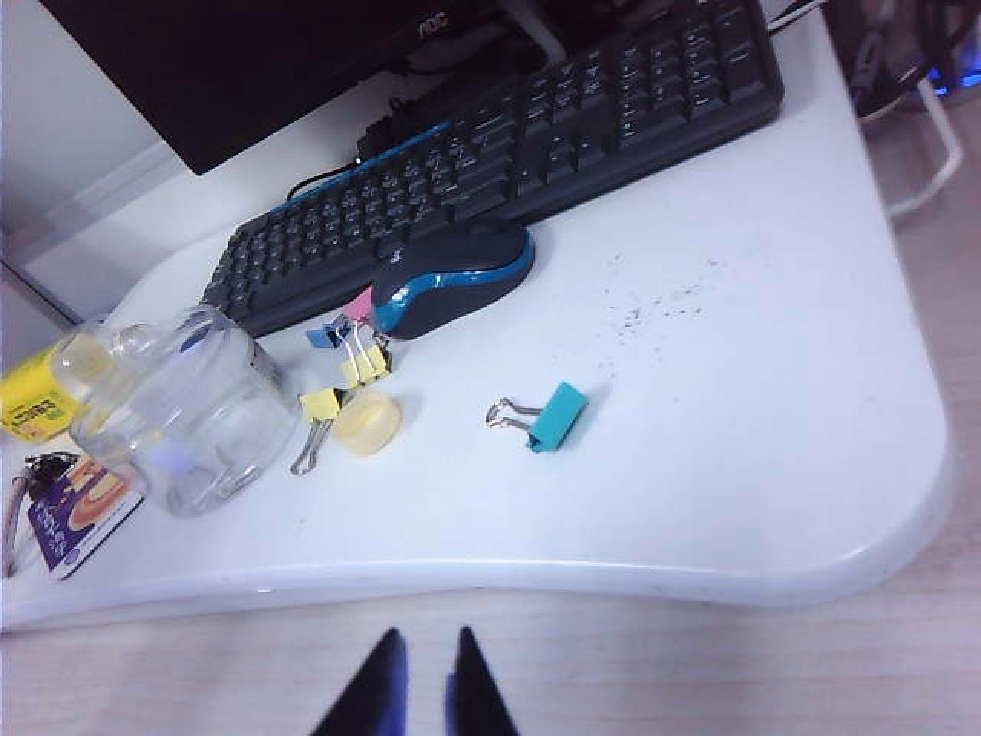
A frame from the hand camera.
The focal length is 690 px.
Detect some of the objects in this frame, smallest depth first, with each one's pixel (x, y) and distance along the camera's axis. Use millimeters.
1. teal binder clip: [566, 404], 264 mm
2. yellow plastic cap: [371, 419], 332 mm
3. clear plastic jar: [196, 410], 346 mm
4. black computer mouse: [431, 281], 355 mm
5. black keyboard: [698, 77], 364 mm
6. yellow binder clip: [321, 408], 367 mm
7. yellow binder clip: [371, 364], 373 mm
8. blue binder clip: [331, 335], 429 mm
9. purple card: [85, 505], 440 mm
10. black computer monitor: [215, 78], 537 mm
11. yellow box: [34, 407], 548 mm

